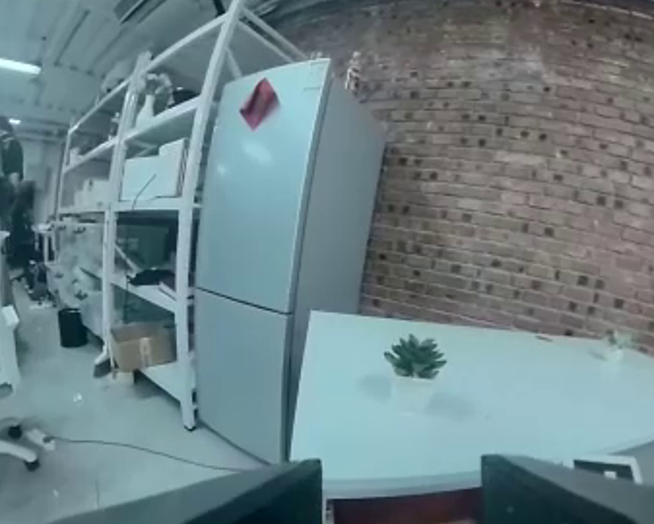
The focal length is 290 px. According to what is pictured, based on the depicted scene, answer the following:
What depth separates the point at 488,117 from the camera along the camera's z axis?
3.605ft

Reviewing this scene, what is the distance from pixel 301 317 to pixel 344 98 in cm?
76.0

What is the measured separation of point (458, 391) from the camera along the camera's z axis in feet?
1.18

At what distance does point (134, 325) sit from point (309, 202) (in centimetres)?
125.5

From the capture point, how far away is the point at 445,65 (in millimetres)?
1205

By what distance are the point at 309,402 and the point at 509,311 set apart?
1051mm

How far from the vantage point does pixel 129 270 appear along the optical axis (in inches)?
73.82

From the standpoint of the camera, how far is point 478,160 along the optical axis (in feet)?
3.68

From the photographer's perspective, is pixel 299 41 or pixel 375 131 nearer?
pixel 375 131

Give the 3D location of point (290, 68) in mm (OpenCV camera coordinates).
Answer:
(-143, -644, 931)

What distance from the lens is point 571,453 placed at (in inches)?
8.07

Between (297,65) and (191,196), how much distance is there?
0.61 meters

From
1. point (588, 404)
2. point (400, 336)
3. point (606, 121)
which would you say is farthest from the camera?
point (606, 121)

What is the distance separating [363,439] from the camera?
24.8cm

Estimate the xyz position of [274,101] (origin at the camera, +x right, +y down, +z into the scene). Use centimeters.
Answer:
(-18.7, -53.3, 95.8)

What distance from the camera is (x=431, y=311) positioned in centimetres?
121.8

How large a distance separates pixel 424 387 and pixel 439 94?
4.500 feet

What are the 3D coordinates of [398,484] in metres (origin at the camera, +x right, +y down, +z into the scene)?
(0.051, 0.180, 0.191)

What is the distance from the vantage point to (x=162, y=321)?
1.69 m

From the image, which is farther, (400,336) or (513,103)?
(513,103)

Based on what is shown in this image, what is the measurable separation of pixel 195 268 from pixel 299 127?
28.39 inches

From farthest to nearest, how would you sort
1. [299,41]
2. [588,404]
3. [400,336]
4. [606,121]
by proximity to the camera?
[299,41]
[606,121]
[400,336]
[588,404]

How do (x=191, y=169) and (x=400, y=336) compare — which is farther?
(x=191, y=169)
